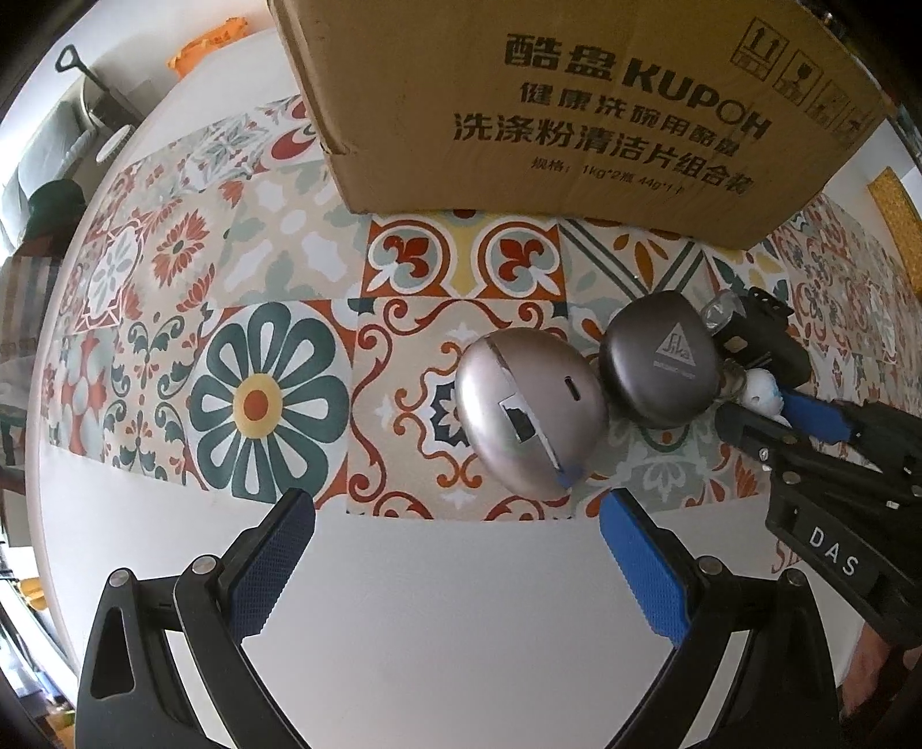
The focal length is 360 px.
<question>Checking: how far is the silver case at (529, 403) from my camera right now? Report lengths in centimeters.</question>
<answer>approx. 11.1 centimeters</answer>
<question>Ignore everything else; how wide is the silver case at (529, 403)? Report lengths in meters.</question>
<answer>approx. 0.049 meters</answer>
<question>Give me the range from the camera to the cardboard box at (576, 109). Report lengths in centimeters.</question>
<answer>approx. 8.7 centimeters</answer>
